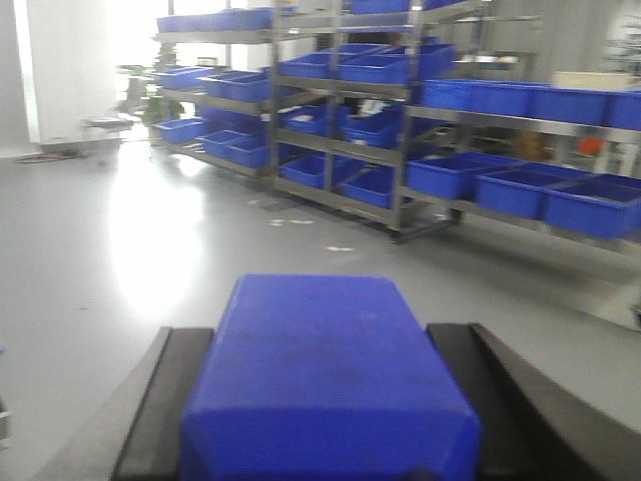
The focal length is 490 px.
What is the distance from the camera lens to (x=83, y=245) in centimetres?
297.0

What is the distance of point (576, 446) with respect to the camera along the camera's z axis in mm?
73

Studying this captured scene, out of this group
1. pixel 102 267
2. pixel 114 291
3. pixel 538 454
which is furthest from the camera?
pixel 102 267

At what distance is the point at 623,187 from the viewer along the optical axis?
7.290 ft

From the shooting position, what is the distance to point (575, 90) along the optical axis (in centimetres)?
200.2

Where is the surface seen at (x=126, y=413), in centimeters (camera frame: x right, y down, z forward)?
(-3.3, 3.3, 8.6)

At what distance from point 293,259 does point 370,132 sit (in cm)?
92.4

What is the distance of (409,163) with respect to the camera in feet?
8.762

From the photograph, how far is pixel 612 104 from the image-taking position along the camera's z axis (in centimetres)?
191.5

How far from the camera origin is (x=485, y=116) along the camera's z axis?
232.5cm

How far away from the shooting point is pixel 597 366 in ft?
5.766

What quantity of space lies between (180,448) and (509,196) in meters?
2.348

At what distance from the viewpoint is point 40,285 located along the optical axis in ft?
8.083

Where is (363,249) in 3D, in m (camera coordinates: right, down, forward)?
(0.251, 0.143, 2.832)

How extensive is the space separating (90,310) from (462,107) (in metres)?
1.972

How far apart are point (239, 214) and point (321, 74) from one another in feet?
3.589

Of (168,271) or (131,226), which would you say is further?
(131,226)

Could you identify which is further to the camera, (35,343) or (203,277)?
(203,277)

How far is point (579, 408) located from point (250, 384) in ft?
0.182

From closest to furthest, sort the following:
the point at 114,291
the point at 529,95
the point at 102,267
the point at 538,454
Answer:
the point at 538,454 → the point at 529,95 → the point at 114,291 → the point at 102,267

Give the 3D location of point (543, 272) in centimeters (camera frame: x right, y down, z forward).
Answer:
(112.0, 24.1, 249.8)

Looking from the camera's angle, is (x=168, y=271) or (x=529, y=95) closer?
(x=529, y=95)

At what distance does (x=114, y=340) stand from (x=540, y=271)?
2004mm
